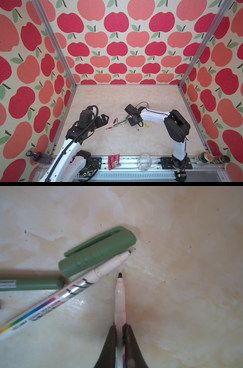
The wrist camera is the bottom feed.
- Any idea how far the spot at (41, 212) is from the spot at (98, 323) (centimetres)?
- 9.6 cm
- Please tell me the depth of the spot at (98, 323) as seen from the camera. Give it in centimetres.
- 9.7 cm
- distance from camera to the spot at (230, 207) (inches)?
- 3.3 in
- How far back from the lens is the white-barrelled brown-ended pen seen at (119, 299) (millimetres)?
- 89 mm
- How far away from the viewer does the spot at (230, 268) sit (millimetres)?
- 96 mm
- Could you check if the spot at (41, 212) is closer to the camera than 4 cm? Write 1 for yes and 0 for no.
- 0
